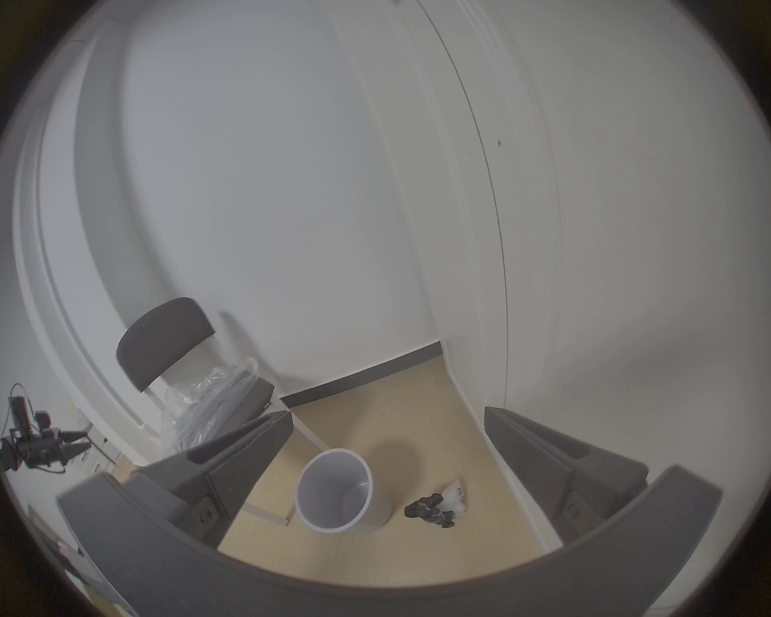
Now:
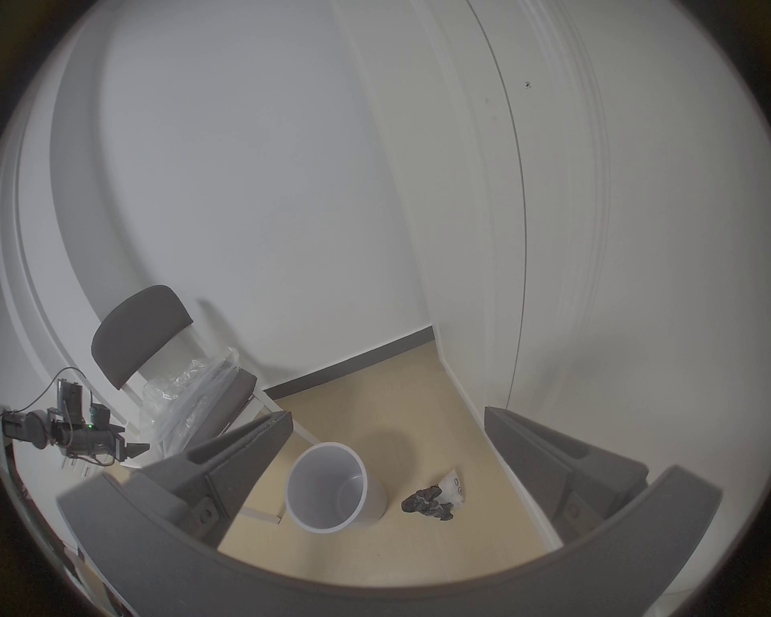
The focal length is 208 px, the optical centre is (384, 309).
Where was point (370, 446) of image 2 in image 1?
[378, 455]
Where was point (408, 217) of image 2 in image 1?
[415, 241]
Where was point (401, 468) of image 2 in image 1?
[407, 477]
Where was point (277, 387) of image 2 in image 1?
[292, 395]
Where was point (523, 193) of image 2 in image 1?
[500, 233]
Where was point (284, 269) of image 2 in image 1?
[301, 286]
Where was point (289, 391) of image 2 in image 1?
[304, 400]
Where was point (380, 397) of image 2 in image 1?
[390, 408]
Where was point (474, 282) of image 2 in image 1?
[470, 305]
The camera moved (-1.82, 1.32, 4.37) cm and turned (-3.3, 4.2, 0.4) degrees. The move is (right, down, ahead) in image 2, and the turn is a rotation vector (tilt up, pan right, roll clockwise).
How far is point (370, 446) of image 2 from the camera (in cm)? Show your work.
Match in image 1: (378, 455)
Lens distortion: too large to triangulate
Depth by eye ≈ 67.5 cm
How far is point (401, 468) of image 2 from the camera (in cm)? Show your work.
Match in image 1: (407, 477)
Lens distortion: too large to triangulate
Depth by eye ≈ 58.2 cm
